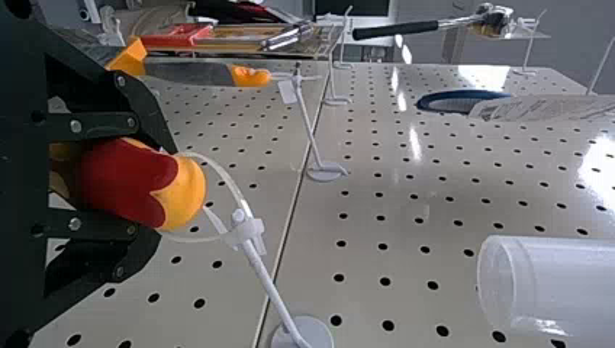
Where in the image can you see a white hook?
(269, 283)

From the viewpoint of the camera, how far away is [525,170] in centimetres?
29.2

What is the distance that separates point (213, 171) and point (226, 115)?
5.14 inches

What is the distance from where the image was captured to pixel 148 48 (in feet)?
1.284

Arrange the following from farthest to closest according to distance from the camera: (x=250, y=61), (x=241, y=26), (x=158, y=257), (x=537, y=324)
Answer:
(x=250, y=61)
(x=241, y=26)
(x=158, y=257)
(x=537, y=324)

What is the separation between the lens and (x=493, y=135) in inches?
13.77

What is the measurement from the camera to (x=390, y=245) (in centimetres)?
22.1

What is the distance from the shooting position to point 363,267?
0.205m

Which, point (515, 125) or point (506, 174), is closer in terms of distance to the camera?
point (506, 174)

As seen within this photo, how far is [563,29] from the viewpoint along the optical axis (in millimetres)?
1455

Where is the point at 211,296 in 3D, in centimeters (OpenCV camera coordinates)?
(-6.1, 7.5, 18.9)

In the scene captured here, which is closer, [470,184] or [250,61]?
[470,184]

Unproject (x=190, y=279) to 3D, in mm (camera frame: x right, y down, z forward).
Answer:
(-78, 68, 200)

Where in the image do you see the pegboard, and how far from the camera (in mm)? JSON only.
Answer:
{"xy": [405, 218], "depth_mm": 243}

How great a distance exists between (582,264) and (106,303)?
22.7cm

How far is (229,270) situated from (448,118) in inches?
12.43

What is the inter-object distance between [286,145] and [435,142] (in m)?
0.160

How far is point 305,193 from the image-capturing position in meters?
0.271

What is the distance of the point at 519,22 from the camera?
0.498 metres
